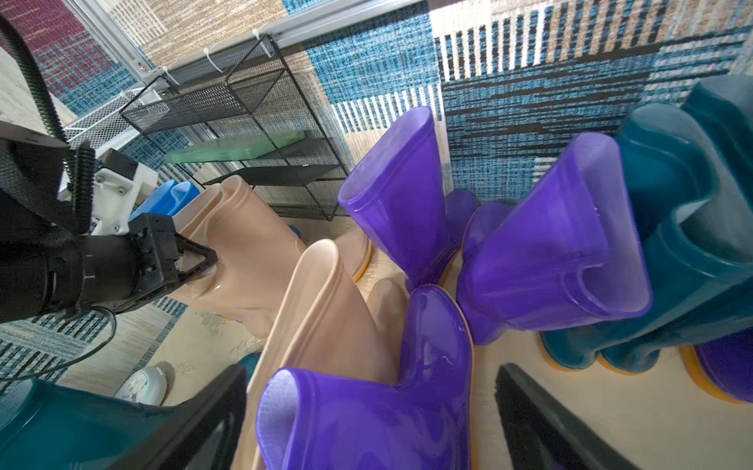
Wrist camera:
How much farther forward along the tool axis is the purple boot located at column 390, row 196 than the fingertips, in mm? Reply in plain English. The remaining forward travel before the fingers are even with the purple boot located at column 390, row 196 is 234 millimeters.
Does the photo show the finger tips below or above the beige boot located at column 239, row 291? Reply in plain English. In the photo, the finger tips are below the beige boot located at column 239, row 291.
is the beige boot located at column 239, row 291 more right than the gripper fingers no
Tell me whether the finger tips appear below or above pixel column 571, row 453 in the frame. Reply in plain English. The finger tips appear above pixel column 571, row 453 in the frame.
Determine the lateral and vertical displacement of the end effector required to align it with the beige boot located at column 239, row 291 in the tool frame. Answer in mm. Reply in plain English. Aligning the claw with the beige boot located at column 239, row 291 in gripper coordinates takes 192 millimeters left and 150 millimeters down.
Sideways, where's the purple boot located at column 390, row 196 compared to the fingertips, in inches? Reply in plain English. To be in line with the purple boot located at column 390, row 196, the fingertips should slide 0.8 inches right.
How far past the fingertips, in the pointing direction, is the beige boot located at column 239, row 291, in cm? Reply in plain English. Along the gripper's pointing direction, the beige boot located at column 239, row 291 lies ahead of the fingertips by 23.8 centimeters.
